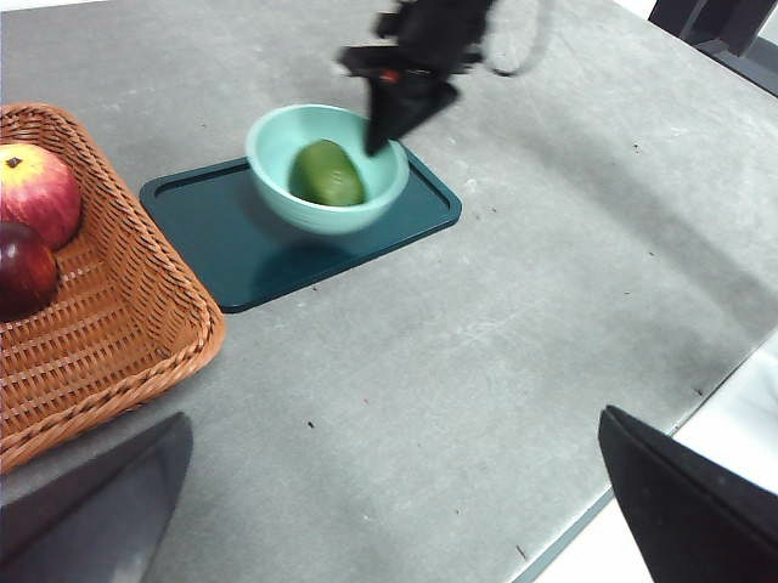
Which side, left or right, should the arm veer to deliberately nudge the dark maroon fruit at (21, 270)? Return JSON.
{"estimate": "left"}
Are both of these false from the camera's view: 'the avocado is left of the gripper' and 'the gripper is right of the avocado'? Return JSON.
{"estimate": "no"}
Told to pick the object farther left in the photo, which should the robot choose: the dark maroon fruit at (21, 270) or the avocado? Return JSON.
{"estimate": "the dark maroon fruit"}
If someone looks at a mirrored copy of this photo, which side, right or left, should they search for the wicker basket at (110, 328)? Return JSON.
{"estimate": "right"}
